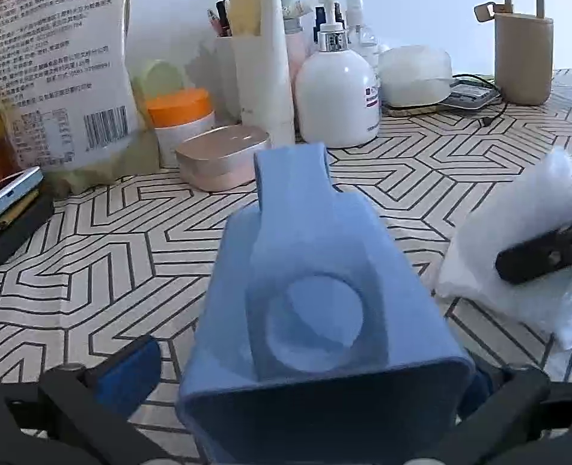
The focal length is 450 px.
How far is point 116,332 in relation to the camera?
0.226 m

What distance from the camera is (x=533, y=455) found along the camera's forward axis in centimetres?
5.7

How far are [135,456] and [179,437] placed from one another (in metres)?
0.106

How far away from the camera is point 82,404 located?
0.250 feet

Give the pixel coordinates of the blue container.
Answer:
(322,310)

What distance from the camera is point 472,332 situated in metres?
0.193

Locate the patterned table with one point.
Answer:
(496, 166)

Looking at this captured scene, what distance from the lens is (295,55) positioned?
0.395 meters

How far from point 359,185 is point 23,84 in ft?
1.018

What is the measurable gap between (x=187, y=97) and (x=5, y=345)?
281mm

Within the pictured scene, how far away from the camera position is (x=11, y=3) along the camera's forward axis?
0.961 ft

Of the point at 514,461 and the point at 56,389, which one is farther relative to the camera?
the point at 56,389

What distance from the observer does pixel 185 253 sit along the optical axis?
0.957ft

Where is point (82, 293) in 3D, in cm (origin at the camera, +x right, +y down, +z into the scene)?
(-13.3, 3.8, 26.0)

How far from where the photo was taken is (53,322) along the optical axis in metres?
0.236

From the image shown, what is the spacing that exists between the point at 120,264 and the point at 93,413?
0.747 ft

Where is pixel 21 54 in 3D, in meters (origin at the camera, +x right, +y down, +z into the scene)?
(-0.235, -0.160, 0.316)
